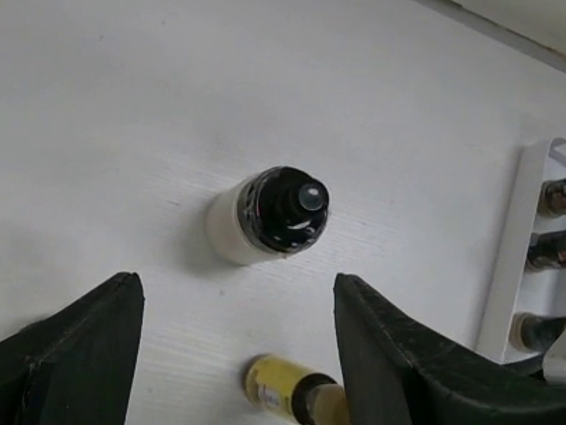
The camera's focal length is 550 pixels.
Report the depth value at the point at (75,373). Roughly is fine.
0.09 m.
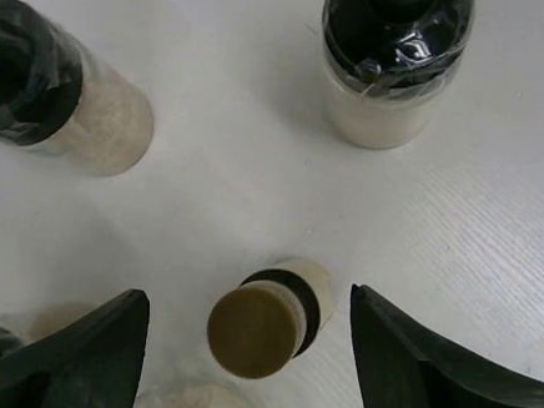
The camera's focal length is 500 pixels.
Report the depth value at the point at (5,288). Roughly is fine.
0.32 m.
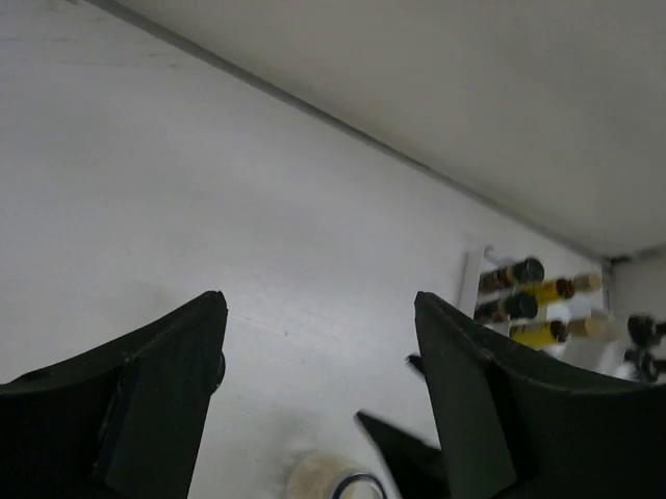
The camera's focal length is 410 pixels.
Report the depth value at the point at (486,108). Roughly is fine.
0.57 m.
